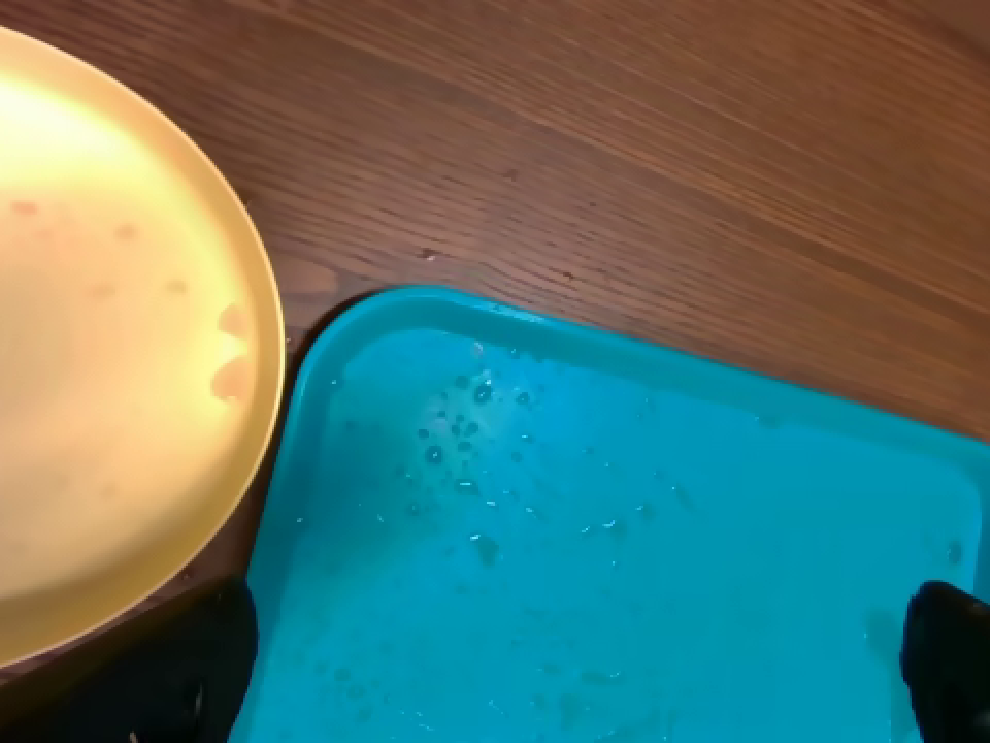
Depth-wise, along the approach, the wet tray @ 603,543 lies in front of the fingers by 164 mm.
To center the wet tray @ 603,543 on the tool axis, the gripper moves 10 mm to the right and 127 mm down.
